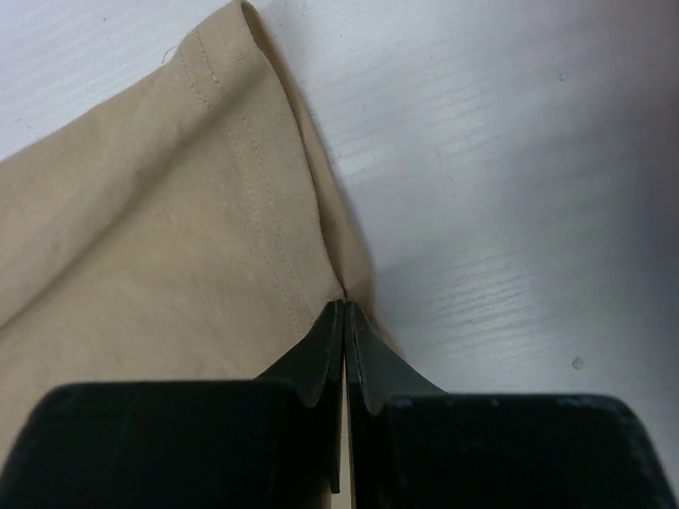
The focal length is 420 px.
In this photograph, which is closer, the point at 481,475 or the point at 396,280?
the point at 481,475

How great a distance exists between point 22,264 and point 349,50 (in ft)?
0.47

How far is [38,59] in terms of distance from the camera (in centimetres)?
14.0

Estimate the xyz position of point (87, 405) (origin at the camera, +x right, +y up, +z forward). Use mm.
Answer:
(-21, -12, 33)

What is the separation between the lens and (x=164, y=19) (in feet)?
0.43

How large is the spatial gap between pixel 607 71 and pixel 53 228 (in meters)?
0.20

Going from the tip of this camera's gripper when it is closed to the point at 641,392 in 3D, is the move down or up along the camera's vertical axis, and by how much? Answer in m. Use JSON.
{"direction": "down", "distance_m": 0.030}

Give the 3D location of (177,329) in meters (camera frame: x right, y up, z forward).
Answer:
(-0.068, -0.027, 0.165)

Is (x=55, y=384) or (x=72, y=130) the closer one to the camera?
(x=72, y=130)

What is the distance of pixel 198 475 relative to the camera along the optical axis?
0.03 metres

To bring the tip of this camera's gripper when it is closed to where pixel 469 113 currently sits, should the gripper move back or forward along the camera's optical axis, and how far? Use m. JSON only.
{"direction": "back", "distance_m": 0.019}

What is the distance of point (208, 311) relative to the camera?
0.529 ft

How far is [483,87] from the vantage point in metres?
0.13

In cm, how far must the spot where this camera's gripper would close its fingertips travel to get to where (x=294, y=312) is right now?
2.0

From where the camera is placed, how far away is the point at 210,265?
6.13 inches

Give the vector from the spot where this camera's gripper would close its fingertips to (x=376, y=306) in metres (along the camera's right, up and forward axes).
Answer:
(0.011, 0.001, 0.001)

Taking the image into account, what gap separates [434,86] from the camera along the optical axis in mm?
130

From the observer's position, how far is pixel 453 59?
5.00 inches

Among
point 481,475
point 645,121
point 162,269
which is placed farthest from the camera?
point 162,269

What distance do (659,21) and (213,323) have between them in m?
0.18

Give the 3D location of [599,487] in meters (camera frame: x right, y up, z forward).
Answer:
(0.018, -0.016, 0.029)

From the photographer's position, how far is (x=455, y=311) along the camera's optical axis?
148 millimetres

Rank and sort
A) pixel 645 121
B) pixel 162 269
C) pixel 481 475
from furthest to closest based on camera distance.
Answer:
1. pixel 162 269
2. pixel 645 121
3. pixel 481 475

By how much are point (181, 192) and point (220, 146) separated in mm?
22

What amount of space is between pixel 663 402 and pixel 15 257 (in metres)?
0.25

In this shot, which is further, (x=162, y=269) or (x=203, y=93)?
(x=162, y=269)

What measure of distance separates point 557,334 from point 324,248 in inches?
3.47
